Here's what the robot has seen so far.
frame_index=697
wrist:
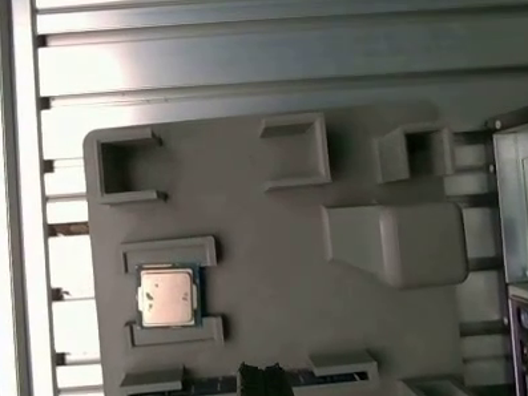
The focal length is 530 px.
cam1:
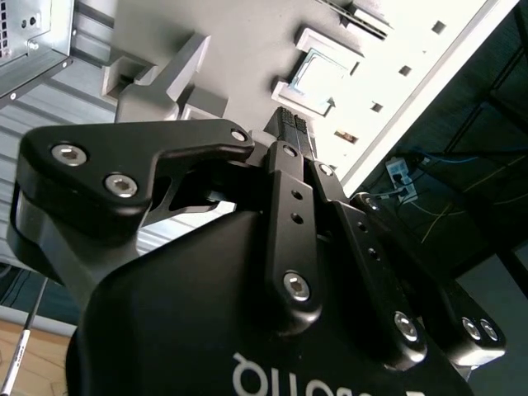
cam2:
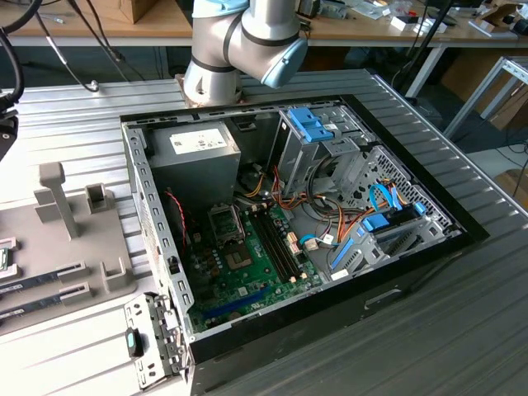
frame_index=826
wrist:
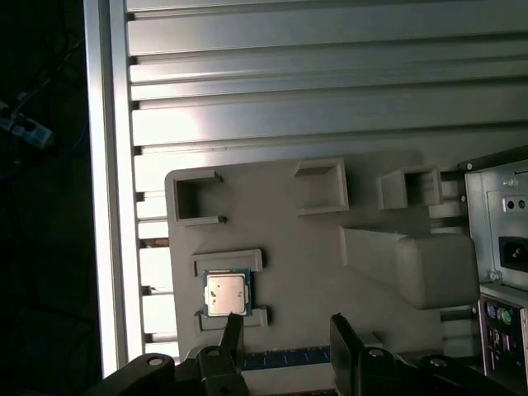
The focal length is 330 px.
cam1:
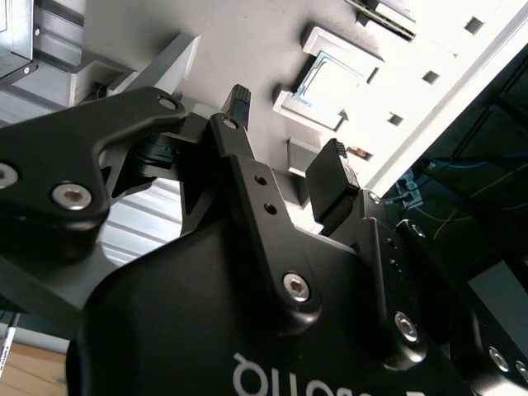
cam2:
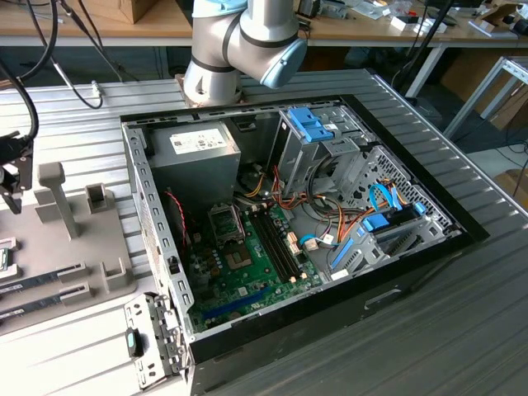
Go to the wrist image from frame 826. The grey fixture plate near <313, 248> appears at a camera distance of 0.27 metres.
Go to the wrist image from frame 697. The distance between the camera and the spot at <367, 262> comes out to 0.21 metres.
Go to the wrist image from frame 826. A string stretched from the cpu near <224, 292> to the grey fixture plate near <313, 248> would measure 0.08 metres.
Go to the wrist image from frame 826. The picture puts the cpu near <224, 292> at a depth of 0.25 metres.
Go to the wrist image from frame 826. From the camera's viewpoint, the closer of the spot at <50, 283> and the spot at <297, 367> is the spot at <297, 367>.
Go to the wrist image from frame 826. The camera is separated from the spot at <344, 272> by 0.27 metres.
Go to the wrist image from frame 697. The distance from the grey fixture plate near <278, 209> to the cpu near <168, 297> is 0.08 metres.
